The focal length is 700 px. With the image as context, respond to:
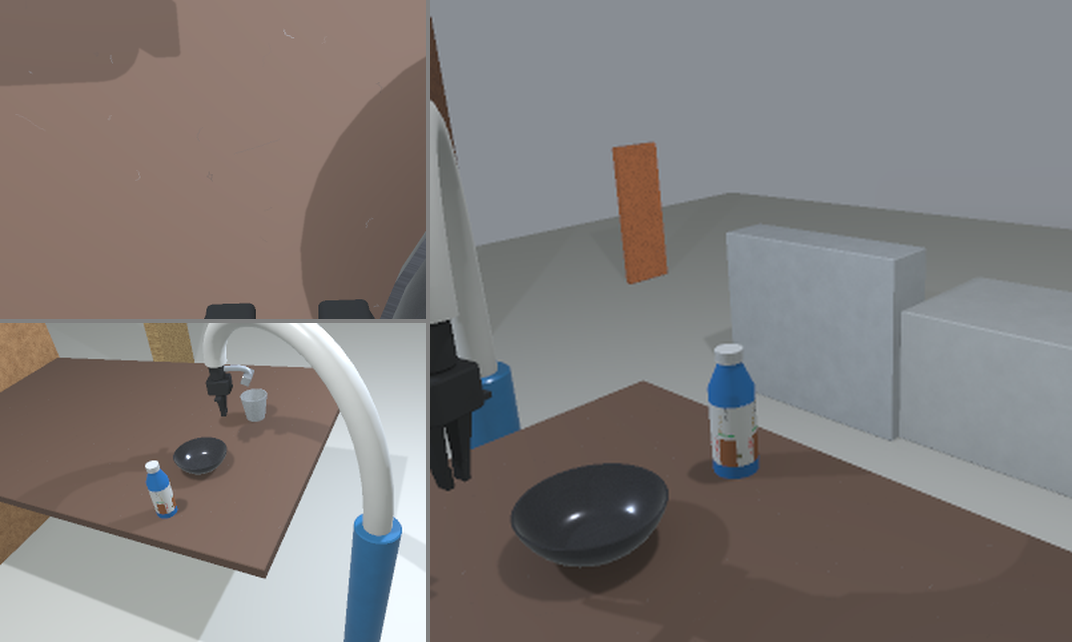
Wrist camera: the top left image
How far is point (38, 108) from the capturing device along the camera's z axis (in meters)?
0.20

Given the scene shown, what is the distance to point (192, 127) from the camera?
8.06 inches

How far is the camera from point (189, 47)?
7.70 inches

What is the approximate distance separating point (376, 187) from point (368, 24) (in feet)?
0.16

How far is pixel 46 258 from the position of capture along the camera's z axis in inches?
8.85

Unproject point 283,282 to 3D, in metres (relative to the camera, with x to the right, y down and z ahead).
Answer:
(0.023, 0.039, 0.224)

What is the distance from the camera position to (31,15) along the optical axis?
0.19 meters

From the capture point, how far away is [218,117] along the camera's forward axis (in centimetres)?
20.3

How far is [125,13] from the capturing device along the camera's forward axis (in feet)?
0.63

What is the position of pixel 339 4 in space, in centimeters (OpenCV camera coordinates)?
(3.4, -4.1, 18.9)

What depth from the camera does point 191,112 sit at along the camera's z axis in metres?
0.20

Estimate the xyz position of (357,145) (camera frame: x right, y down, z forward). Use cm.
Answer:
(4.2, -0.4, 20.4)

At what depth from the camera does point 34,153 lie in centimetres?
21.1
